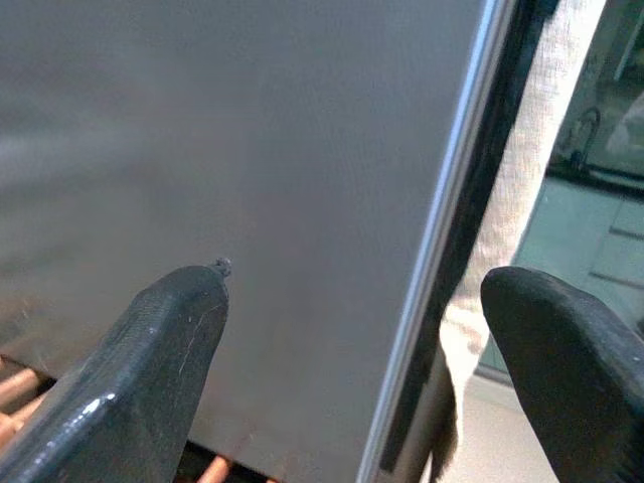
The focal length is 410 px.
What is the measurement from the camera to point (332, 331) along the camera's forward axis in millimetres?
236

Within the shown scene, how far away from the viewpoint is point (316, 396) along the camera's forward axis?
259 millimetres

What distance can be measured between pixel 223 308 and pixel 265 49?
0.144 metres

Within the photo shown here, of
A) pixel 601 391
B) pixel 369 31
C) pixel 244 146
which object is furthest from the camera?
pixel 244 146

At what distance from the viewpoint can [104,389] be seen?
5.5 centimetres

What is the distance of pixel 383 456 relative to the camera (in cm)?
25.9

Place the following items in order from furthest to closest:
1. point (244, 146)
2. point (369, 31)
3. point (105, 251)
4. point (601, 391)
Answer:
point (105, 251), point (244, 146), point (369, 31), point (601, 391)

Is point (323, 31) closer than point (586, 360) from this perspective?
No

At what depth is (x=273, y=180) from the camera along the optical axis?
214mm

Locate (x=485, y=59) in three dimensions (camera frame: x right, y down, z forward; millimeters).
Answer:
(66, -75, 167)

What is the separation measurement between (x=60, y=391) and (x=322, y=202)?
6.40 inches

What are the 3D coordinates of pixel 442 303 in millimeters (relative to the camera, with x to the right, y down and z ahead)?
(61, 32, 213)

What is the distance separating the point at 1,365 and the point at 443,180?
0.430 meters

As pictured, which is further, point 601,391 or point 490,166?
point 490,166

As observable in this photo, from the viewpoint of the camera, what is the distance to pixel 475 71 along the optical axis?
169mm

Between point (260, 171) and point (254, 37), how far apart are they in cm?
6.4

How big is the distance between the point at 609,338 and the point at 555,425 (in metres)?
0.021

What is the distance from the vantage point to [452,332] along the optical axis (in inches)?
8.56

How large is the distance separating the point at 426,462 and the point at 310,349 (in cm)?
10.2

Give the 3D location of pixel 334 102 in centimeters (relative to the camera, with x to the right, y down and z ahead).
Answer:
(0.4, -6.5, 19.0)

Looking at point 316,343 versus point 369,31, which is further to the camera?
point 316,343

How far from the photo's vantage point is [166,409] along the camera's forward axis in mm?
66

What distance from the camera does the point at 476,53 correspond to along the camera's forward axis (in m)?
0.166
